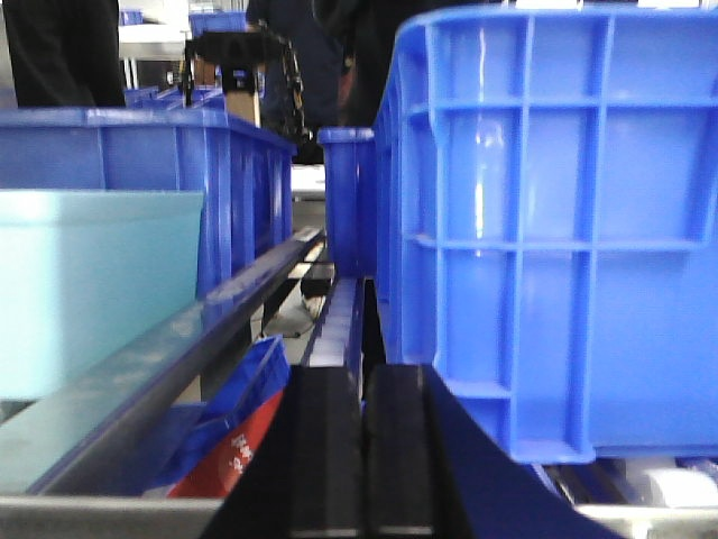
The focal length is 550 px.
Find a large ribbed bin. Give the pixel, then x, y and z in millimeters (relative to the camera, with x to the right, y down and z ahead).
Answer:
[561,224], at (82, -11, 226)

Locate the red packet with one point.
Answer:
(235,449)

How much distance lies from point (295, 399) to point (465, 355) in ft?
0.50

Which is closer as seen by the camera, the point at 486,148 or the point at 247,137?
the point at 486,148

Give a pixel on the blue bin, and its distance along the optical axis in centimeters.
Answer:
[91,288], 30.8 centimeters

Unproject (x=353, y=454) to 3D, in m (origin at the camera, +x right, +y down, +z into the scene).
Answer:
(-0.001, 0.030, 0.083)

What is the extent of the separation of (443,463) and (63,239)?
261 millimetres

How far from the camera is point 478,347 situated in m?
0.24

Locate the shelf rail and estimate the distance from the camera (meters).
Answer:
(147, 382), 0.286 meters

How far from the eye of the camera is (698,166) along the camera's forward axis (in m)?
0.22

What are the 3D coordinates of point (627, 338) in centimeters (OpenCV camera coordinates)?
(11.3, 3.7, 23.5)

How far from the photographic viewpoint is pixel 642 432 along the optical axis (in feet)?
0.80

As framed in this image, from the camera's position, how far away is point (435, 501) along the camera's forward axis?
0.251ft

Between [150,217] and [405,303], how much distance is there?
0.21m

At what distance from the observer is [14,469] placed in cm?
20.7

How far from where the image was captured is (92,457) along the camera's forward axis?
0.741 feet

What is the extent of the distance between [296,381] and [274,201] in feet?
2.08

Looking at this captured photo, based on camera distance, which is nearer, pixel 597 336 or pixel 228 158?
pixel 597 336

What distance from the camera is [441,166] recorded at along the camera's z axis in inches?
8.75

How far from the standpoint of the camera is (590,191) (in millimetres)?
219

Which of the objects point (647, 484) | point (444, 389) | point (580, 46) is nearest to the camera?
point (444, 389)
